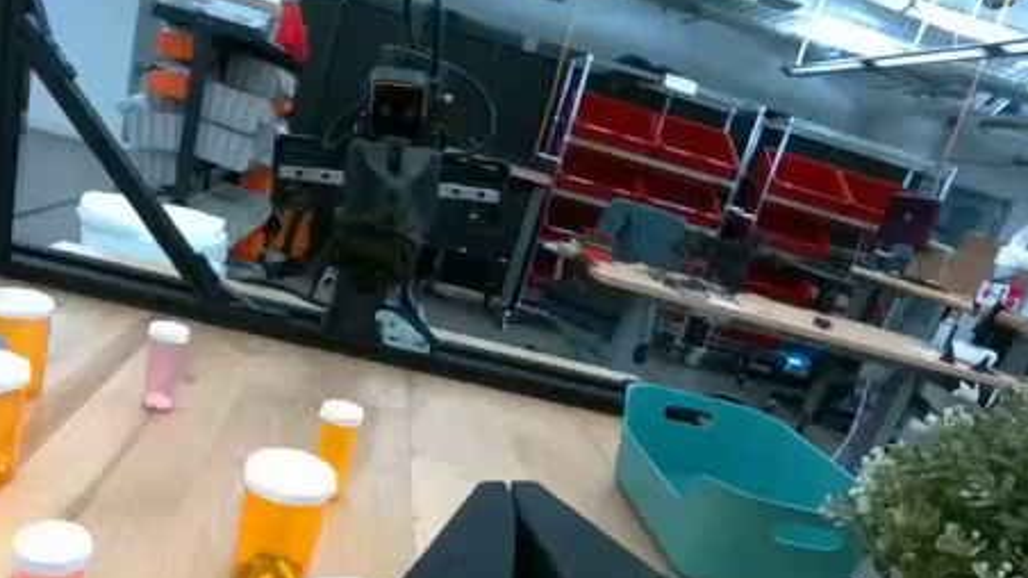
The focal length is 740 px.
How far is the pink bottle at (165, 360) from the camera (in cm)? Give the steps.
True span: about 6.5 cm
Edges: (162, 411), (169, 322)
Span in the image = sqrt((169 - 162)^2 + (411 - 322)^2) = 89 px
Depth = focal length * true span / span in the image = 740 * 6.5 / 89 = 54.0 cm
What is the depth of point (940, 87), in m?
4.220
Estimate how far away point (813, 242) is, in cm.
368.4
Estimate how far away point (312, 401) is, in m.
0.620
